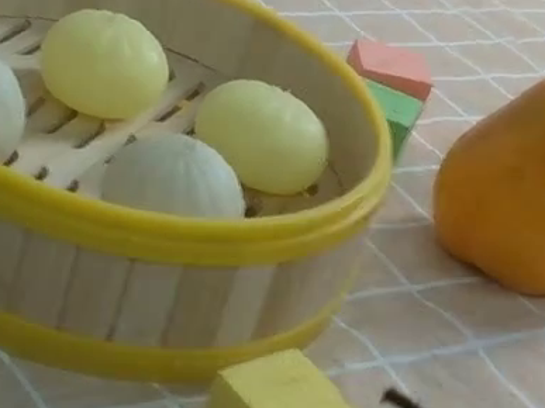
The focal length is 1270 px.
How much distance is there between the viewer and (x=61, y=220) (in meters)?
0.40

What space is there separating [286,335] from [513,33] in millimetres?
435

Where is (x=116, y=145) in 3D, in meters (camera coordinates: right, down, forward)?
(-0.061, -0.023, 0.500)

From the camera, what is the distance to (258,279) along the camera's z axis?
0.43m

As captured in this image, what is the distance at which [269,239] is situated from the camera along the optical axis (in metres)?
0.42

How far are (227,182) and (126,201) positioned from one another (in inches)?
1.46

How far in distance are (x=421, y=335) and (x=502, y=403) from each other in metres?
0.04

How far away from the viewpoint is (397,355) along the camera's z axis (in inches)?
19.89

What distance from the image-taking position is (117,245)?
0.40 meters

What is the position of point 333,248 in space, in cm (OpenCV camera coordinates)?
(2.0, 1.5, 45.1)

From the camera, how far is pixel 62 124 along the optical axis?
0.50 metres

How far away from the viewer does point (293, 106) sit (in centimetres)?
51.3

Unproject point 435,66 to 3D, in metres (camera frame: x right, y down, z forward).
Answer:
(0.091, -0.079, 0.757)

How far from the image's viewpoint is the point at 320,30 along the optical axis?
2.455 ft

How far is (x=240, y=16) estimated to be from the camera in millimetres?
564

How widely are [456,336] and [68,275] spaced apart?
185 millimetres
